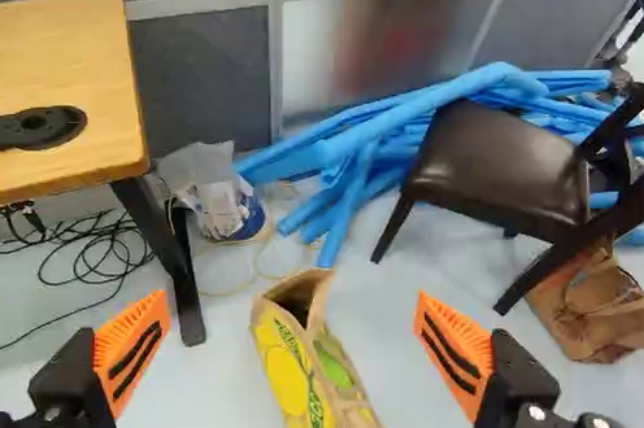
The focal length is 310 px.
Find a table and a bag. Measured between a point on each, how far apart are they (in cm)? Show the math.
Table: pixel (8, 104), depth ≈ 42.9 cm
Bag: pixel (318, 391), depth ≈ 64.7 cm
Gap across the image ≈ 68.5 cm
Depth gap = 64.7 - 42.9 = 21.8 cm
Distance = sqrt(gap across the image^2 + depth gap^2) = sqrt(68.5^2 + 21.8^2) = 71.9 cm
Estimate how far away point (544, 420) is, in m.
0.102
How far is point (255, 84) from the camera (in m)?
1.033
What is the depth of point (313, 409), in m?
0.685
